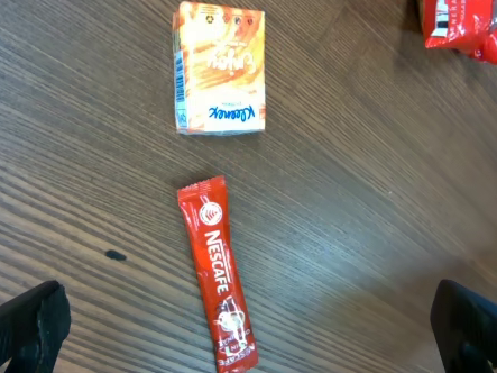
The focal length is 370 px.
the orange Kleenex pack @ (219, 32) est. width (m): 0.054
the red packet @ (203, 197) / the barcode @ (181, 118) distance (m): 0.054
the red packet @ (203, 197) z distance from camera (m): 0.240
